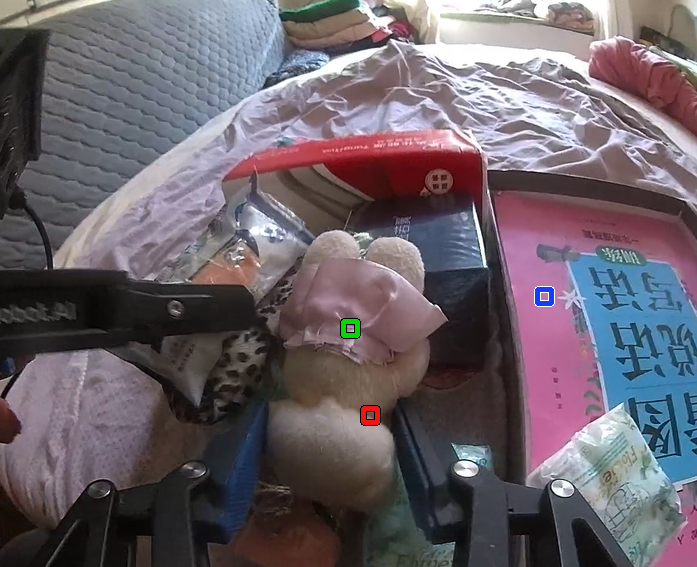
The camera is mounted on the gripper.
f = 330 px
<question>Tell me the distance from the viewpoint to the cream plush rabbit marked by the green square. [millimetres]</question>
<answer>around 109 mm</answer>
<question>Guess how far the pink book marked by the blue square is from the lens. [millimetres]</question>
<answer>around 179 mm</answer>
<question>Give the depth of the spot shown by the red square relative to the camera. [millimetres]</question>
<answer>around 101 mm</answer>
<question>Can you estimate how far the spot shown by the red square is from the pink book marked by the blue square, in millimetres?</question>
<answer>around 142 mm</answer>
